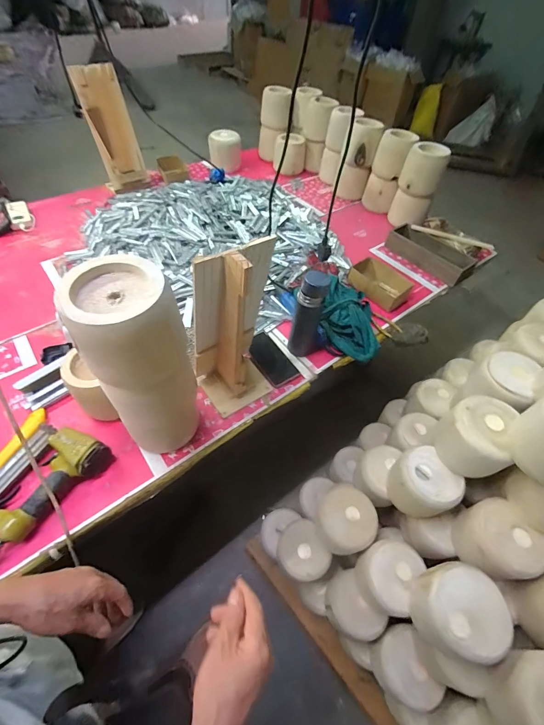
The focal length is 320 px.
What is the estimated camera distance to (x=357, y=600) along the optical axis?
2.427 ft

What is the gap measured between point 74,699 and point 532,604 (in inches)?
29.62

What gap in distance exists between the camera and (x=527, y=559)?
59.3 cm

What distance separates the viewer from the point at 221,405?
72.4cm

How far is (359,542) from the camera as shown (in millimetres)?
725

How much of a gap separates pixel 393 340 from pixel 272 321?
46.79 inches

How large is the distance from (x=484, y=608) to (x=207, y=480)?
921 millimetres

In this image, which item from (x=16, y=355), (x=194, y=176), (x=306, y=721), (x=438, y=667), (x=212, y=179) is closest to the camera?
(x=438, y=667)

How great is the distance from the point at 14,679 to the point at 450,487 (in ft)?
2.442

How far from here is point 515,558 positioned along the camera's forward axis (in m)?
0.598

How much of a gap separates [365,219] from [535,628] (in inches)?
50.14

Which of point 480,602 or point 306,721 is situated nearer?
point 480,602

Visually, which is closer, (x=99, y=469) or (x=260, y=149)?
(x=99, y=469)

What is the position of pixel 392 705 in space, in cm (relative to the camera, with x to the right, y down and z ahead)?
(29.6, 84.7, 78.8)

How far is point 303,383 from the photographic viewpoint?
78.3cm

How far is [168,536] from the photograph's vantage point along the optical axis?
44.92 inches

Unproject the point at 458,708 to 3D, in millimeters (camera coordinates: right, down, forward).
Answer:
(388, 720, 665)

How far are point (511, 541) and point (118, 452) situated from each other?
79.3 cm

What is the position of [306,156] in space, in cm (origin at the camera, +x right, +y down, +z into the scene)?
(16.2, -96.2, 149.1)

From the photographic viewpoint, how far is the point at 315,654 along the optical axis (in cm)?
104.9

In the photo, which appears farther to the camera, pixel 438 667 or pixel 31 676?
pixel 438 667

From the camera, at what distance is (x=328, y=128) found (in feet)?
4.528

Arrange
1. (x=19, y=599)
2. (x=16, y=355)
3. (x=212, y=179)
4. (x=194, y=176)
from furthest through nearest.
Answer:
(x=194, y=176) > (x=212, y=179) > (x=16, y=355) > (x=19, y=599)
